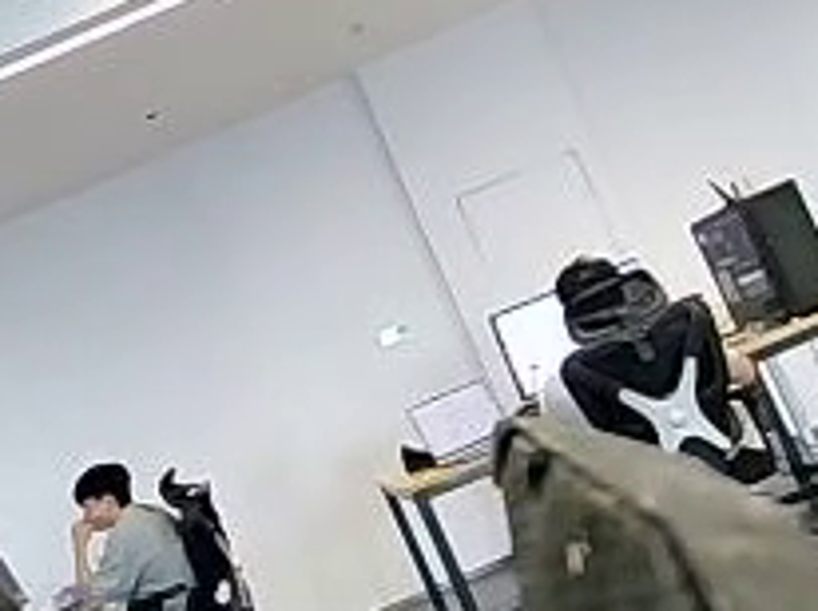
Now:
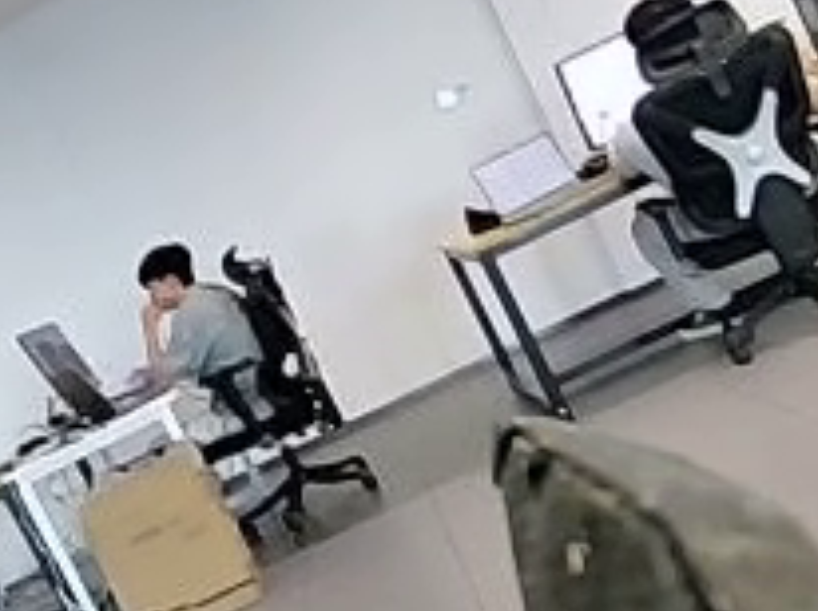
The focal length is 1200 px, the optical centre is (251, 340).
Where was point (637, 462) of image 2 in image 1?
on the gripper
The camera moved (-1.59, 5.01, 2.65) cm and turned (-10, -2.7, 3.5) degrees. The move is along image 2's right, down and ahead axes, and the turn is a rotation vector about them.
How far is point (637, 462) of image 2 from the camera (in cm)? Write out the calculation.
In image 1: it moves with the camera, so can't triangulate
Depth by eye ≈ 8.4 cm
